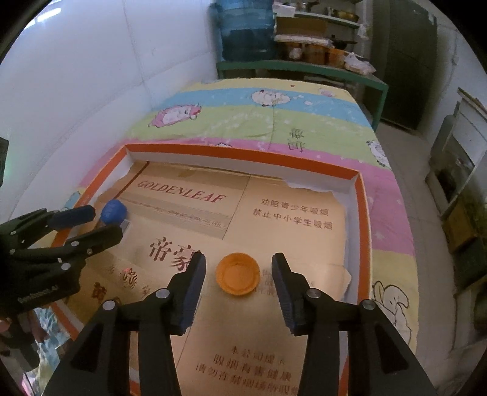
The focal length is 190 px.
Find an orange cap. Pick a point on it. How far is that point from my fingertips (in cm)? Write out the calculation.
Where the fingertips would meet: at (241, 260), depth ≈ 12.9 cm
Orange cap: at (237, 271), depth ≈ 13.0 cm
Forward = object depth − fingertip depth = 13.0 − 12.9 = 0.1 cm
Right of the fingertips ≈ -0.3 cm
Down from the fingertips ≈ 0.9 cm
Straight-line distance = √(forward² + right² + down²) = √(0.1² + (-0.3)² + 0.9²) = 1.0 cm
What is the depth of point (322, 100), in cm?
34.1
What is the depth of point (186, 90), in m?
0.456
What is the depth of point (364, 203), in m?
0.133
